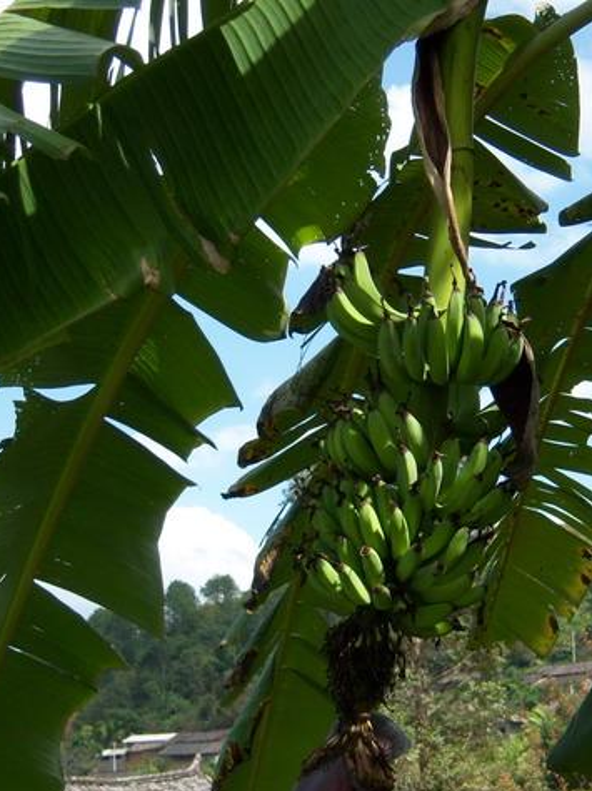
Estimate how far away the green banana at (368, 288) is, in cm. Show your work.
Edges: (354, 252), (399, 319)
Physical size ≈ 14.5 cm
Apparent size = sqrt((399 - 354)^2 + (319 - 252)^2) = 81 px
Focal length ≈ 1260 px
Distance from the camera = focal length * physical size / apparent size = 1260 * 14.5 / 81 = 225.6 cm
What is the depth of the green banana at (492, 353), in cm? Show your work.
Edges: (504, 321), (485, 384)
Physical size ≈ 10.4 cm
Apparent size = sqrt((504 - 485)^2 + (384 - 321)^2) = 66 px
Distance from the camera = focal length * physical size / apparent size = 1260 * 10.4 / 66 = 198.5 cm
